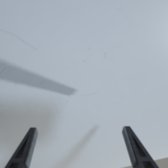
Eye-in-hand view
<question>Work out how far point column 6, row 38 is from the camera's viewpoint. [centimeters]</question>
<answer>Roughly 7.9 centimeters.</answer>
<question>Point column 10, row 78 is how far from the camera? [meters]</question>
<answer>Maybe 0.102 meters.</answer>
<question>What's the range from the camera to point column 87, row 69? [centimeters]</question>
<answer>It's about 10.7 centimeters away.</answer>
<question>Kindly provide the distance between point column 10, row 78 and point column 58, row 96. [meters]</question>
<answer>Somewhere around 0.042 meters.</answer>
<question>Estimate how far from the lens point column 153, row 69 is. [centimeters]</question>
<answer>Depth: 11.8 centimeters.</answer>
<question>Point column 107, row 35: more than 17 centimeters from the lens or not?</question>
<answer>No.</answer>
